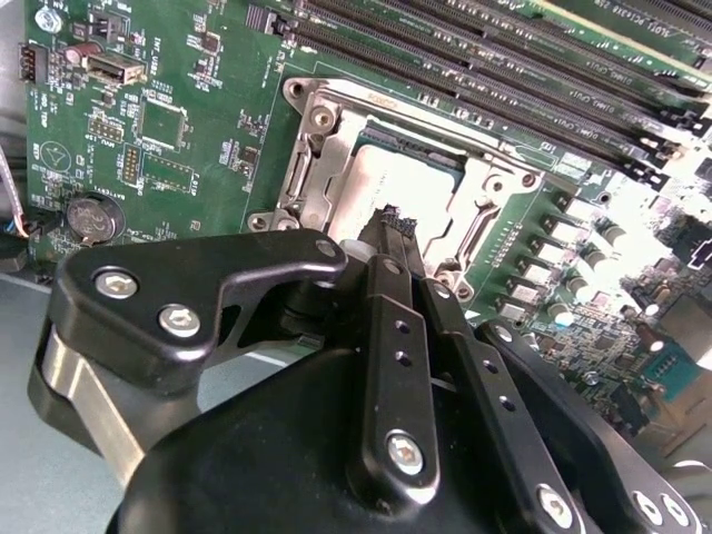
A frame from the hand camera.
Query: distance from camera to the cpu cover at <317, 140>? Report lengths in m.
Result: 0.166 m
Query: Estimate the distance between the camera and the surface at <79, 474>. Report lengths in m.
Result: 0.142 m
Query: Work out how far the surface at <678, 206> is from the camera's viewpoint. Report lengths in m.
Result: 0.173 m
Query: Depth reading at the surface at <645, 66>? Report lengths in m.
Result: 0.141 m
Query: The surface at <436, 183> vs the surface at <517, 344>: how much deeper into the scene is the first? Report lengths in m.
Result: 0.048 m
Query: Checking: how far is the cpu cover at <317, 140> from the surface at <79, 474>? Report lengths in m.
Result: 0.140 m
